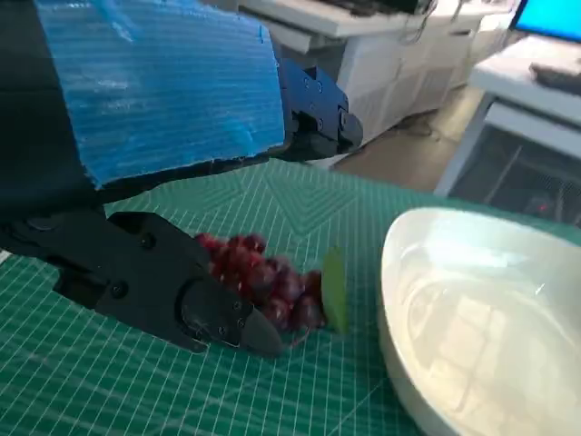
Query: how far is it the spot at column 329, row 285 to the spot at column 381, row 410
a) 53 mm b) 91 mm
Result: b
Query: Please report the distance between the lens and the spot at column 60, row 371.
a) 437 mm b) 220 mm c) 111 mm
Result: b
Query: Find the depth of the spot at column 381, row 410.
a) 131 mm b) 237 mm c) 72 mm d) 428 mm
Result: b
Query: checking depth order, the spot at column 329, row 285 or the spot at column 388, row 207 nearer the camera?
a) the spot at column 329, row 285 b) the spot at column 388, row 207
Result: a
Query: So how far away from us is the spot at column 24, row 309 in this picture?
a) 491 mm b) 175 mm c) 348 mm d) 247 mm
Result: d
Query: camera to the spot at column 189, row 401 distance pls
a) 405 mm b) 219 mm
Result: b
